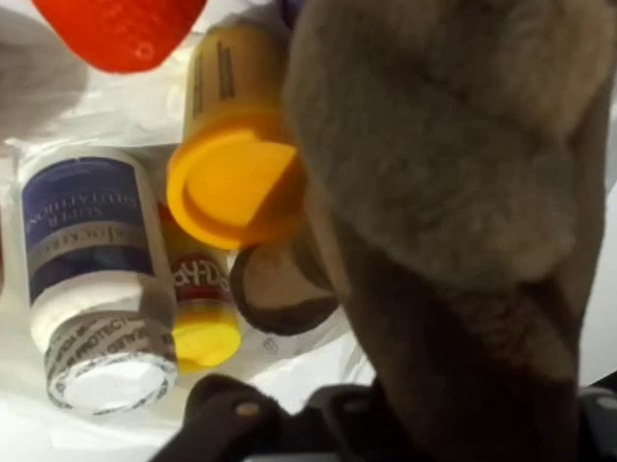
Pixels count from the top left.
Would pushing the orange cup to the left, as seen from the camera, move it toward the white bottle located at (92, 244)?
Yes.
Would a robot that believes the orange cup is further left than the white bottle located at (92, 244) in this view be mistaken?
Yes.
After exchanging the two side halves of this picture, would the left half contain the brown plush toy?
Yes.
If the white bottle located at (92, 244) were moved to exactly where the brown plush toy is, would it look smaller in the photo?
No.
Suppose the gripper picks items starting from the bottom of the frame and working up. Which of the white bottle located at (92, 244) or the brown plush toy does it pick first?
The white bottle.
